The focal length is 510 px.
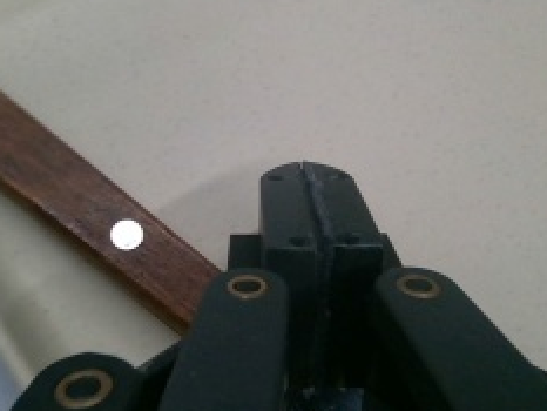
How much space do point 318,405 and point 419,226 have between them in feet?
0.179

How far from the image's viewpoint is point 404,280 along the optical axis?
7.5cm

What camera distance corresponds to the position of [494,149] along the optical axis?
0.137 metres

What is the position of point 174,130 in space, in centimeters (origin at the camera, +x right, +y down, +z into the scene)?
(-2.3, -1.8, 11.9)

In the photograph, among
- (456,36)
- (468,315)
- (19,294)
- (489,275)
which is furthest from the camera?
(456,36)

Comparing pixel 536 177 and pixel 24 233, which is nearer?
pixel 24 233

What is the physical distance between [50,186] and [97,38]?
4.4cm

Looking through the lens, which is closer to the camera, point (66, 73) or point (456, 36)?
point (66, 73)

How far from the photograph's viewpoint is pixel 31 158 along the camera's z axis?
101mm

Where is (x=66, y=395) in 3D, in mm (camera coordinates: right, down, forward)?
(-22, 21, 54)

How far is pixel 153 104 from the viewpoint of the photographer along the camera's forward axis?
121mm

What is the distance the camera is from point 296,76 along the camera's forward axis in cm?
13.2

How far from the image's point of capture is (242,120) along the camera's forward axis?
0.407 feet

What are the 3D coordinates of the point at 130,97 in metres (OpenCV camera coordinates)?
(-0.034, -0.026, 0.120)

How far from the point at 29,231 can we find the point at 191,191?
0.116 feet

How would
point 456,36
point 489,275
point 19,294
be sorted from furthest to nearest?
point 456,36 → point 489,275 → point 19,294

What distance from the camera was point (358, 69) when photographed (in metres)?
0.137

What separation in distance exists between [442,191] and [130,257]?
0.077 m

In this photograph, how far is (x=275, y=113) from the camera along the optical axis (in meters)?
0.127

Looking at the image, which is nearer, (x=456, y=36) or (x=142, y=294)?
(x=142, y=294)

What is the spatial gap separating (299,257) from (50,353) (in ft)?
0.184

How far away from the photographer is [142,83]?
0.122m

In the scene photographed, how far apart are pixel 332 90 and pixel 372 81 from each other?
1.2 centimetres
